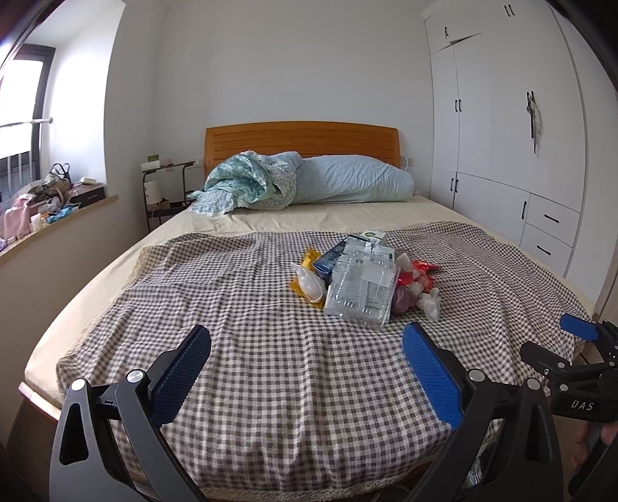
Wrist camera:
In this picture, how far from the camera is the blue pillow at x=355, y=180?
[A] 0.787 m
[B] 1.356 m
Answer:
B
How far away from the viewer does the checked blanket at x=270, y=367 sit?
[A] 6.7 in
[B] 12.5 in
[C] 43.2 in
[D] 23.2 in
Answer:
B
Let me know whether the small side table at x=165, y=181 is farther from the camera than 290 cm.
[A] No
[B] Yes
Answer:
A
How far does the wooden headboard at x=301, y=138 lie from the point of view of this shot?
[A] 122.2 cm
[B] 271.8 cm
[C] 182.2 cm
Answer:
C
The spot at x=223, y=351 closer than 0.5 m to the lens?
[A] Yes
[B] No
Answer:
A
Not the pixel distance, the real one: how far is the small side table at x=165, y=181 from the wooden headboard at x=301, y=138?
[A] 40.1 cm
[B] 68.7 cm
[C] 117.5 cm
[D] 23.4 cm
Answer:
C
